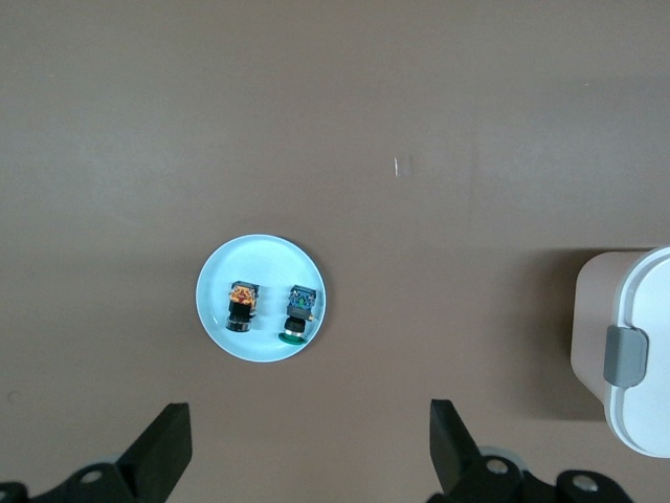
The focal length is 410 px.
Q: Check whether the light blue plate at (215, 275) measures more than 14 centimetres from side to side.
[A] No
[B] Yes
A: B
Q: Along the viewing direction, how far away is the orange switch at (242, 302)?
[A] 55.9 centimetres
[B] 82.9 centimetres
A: A
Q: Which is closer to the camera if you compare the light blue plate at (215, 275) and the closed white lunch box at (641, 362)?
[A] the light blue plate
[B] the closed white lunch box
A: B
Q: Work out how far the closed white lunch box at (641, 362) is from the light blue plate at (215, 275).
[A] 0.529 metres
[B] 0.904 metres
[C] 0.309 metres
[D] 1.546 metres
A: A
